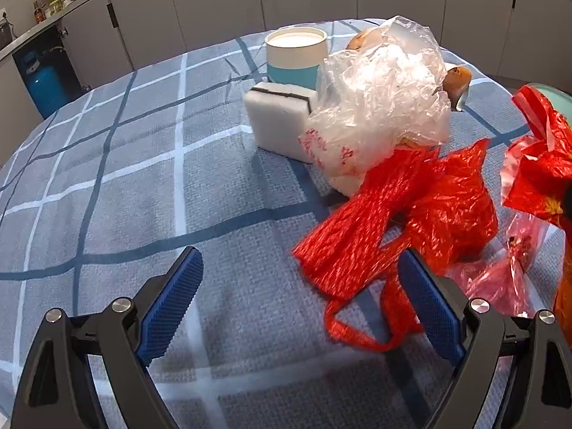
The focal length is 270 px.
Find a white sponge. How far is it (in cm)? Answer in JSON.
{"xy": [278, 110], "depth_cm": 19.1}
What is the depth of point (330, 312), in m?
0.127
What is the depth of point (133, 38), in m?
1.100
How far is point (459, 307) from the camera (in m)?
0.067
